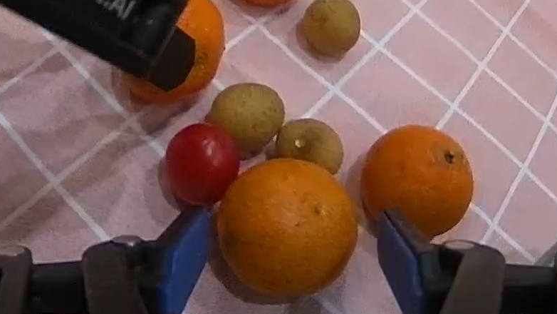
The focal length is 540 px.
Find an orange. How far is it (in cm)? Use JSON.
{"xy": [286, 218], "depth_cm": 15.5}
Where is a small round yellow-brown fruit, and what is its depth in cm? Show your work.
Location: (251, 111)
Opposite edges: (224, 89), (273, 137)
Apparent span = sqrt((273 - 224)**2 + (137 - 89)**2) = 69 px
Physical span ~ 2.5 cm
Depth = focal length * physical span / apparent span = 540 * 2.5 / 69 = 19.6 cm
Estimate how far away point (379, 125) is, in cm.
23.3
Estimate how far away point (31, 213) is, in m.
0.169
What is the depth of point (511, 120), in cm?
25.7
